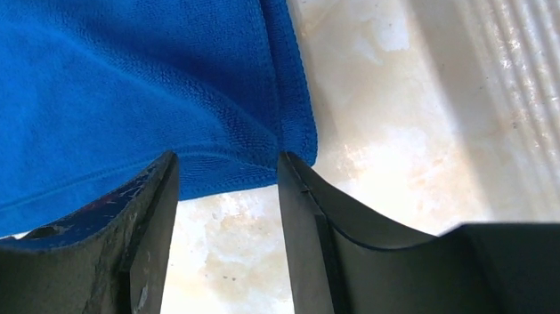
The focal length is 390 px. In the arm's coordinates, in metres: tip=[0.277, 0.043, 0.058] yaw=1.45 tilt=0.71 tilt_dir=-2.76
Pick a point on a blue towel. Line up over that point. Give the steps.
Blue towel: at (107, 53)
Where the gripper would land: (249, 140)
Gap right in the image ≈ -0.076 m
Gap up in the image ≈ 0.034 m
Image right, in the arm's axes = (cos(yaw), sin(yaw)) = (cos(1.45), sin(1.45)) = (0.121, 0.993)
Image up, in the arm's axes = (-sin(yaw), cos(yaw)) = (-0.993, 0.121)
Move = gap right · image right + gap up · image up = -0.076 · (0.121, 0.993) + 0.034 · (-0.993, 0.121) = (-0.043, -0.071) m
New position = tip + move = (0.277, 0.043) + (-0.043, -0.071) = (0.234, -0.028) m
Length of the move = √((-0.043)² + (-0.071)²) = 0.083 m
Lined up before moving (within 0.02 m)? 0.083 ≥ 0.02, so no
